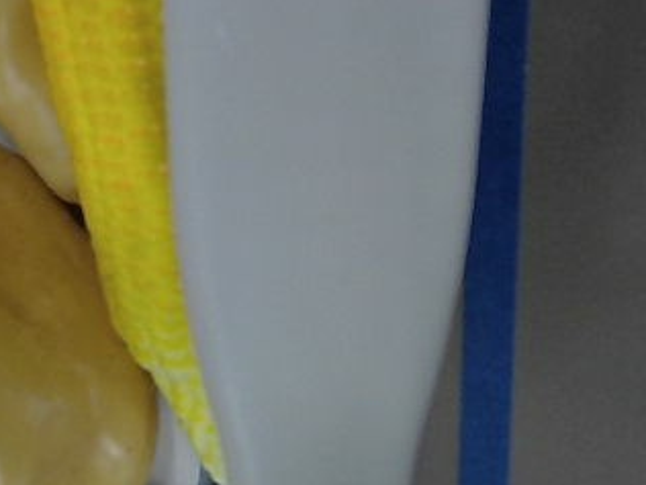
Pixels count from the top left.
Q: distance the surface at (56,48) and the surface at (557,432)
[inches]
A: My estimate is 4.6 in.
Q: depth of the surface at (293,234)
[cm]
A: The depth is 9.7 cm.
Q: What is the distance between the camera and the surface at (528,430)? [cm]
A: Close to 18.9 cm.
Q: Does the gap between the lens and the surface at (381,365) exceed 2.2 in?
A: Yes.
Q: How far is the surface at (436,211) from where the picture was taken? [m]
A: Its depth is about 0.099 m.
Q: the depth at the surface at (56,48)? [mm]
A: It's roughly 148 mm from the lens.
